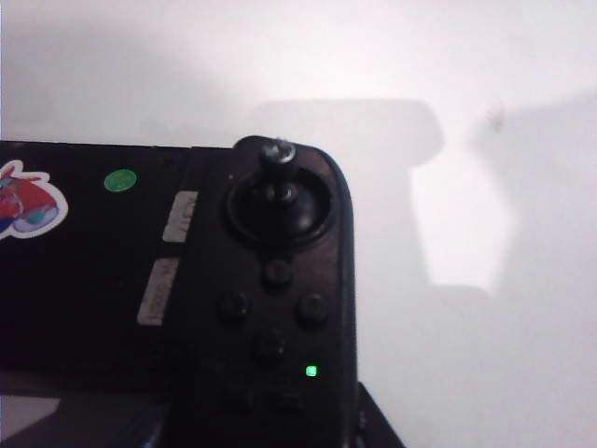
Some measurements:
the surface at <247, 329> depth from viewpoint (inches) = 4
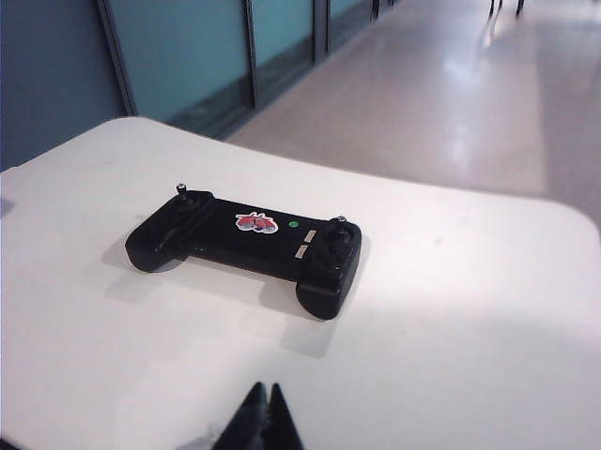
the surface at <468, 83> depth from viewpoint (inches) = 125
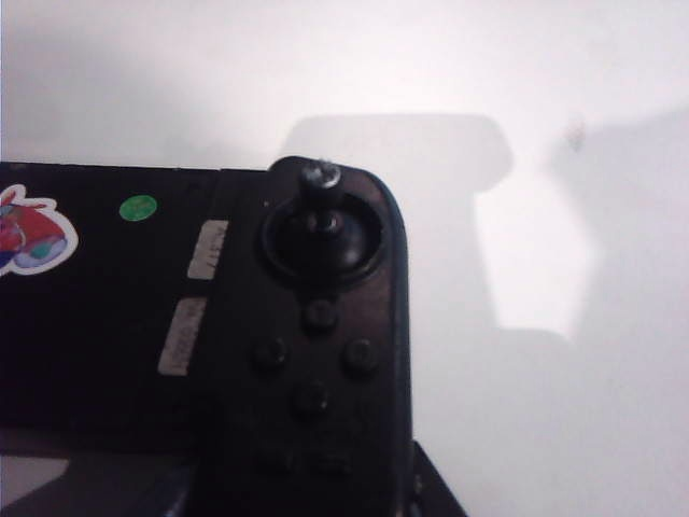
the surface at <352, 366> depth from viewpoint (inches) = 4
